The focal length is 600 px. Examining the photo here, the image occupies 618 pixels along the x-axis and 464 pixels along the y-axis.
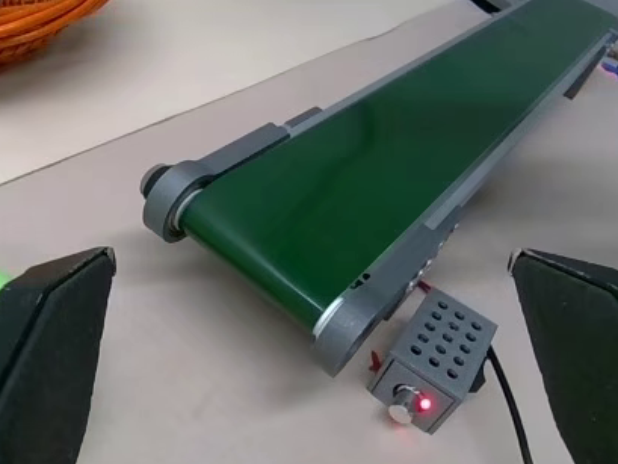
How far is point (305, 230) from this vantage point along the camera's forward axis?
25.0 centimetres

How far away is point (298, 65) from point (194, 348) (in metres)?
0.32

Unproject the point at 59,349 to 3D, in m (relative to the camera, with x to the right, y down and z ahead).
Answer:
(-0.032, 0.015, 0.073)

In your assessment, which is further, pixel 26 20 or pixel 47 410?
pixel 26 20

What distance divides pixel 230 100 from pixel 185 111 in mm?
43

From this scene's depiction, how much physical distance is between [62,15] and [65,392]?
0.35m

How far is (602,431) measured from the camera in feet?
0.27

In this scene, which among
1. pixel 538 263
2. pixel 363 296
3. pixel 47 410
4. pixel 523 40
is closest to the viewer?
pixel 47 410

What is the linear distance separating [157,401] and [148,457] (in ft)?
0.08

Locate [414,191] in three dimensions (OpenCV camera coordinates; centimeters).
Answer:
(5.0, -1.9, 28.9)

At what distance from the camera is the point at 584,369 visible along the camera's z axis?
0.280ft

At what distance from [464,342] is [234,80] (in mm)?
286

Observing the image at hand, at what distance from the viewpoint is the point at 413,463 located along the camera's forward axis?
268 millimetres

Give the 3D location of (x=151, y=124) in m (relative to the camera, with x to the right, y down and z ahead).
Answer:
(-0.106, -0.073, 0.396)

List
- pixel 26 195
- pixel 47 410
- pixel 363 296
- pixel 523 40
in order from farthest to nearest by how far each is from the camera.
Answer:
pixel 523 40 → pixel 26 195 → pixel 363 296 → pixel 47 410

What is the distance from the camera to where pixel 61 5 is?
35.4 centimetres

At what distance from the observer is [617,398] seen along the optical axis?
7.8 centimetres

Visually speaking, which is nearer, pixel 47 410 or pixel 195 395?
pixel 47 410

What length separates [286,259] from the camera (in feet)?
0.77

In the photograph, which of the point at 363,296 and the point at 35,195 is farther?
the point at 35,195

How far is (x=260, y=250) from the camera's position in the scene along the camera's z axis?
0.23 meters

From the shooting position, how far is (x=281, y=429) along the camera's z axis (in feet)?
0.85
